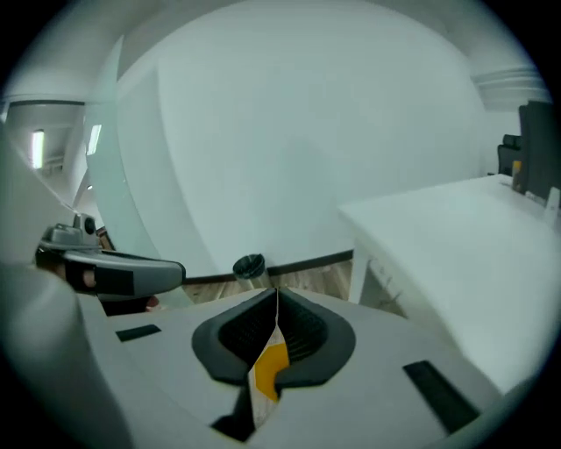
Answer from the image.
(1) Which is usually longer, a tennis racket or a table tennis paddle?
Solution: A tennis racket is usually longer than a table tennis paddle.
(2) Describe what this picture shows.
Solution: A wide fisheye view shows black gripper fingers holding a white and yellow item, with a white table on the right, a dark bin by a pale wall, and a grey and black device on the left.
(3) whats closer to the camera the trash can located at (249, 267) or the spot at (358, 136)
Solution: spot at (358, 136)
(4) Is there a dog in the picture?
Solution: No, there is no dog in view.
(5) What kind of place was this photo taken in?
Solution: It was taken indoors, in a room with pale walls and a wood-look floor.
